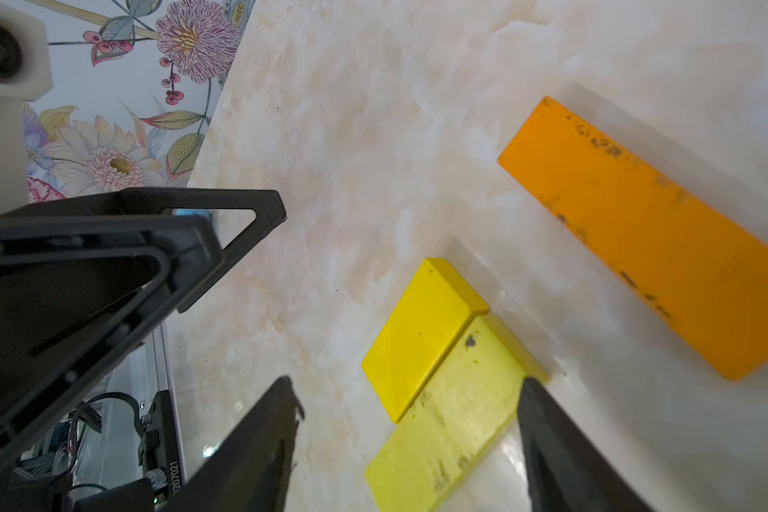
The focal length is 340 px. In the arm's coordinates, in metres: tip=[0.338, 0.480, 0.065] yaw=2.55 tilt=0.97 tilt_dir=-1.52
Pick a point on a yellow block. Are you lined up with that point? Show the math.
Yellow block: at (441, 303)
Where the gripper would land if lowered vertically: (480, 386)
Gap right in the picture ≈ -0.016 m
Gap up in the picture ≈ 0.026 m
Picture right, in the arm's axes = (cos(yaw), sin(yaw)) = (cos(2.55), sin(2.55)) = (-0.830, 0.558)
Picture up, in the arm's axes = (-sin(yaw), cos(yaw)) = (-0.558, -0.830)
Move = gap right × picture right + gap up × picture up = -0.016 × (-0.830, 0.558) + 0.026 × (-0.558, -0.830) = (-0.001, -0.031) m
Goal = tip + move = (0.338, 0.480) + (-0.001, -0.031) = (0.337, 0.449) m
Length of the move = √((-0.001)² + (-0.031)²) = 0.031 m
Lined up (within 0.02 m)? 0.031 ≥ 0.02, so no
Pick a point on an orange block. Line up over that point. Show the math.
Orange block: at (731, 294)
Where the gripper would land if lowered vertically: (480, 386)
Gap right in the picture ≈ 0.070 m
Gap up in the picture ≈ 0.028 m
Picture right, in the arm's axes = (cos(yaw), sin(yaw)) = (cos(2.55), sin(2.55)) = (-0.830, 0.558)
Picture up, in the arm's axes = (-sin(yaw), cos(yaw)) = (-0.558, -0.830)
Move = gap right × picture right + gap up × picture up = 0.070 × (-0.830, 0.558) + 0.028 × (-0.558, -0.830) = (-0.074, 0.016) m
Goal = tip + move = (0.338, 0.480) + (-0.074, 0.016) = (0.264, 0.496) m
Length of the move = √((-0.074)² + 0.016²) = 0.076 m
Lined up before moving (within 0.02 m)? 0.076 ≥ 0.02, so no
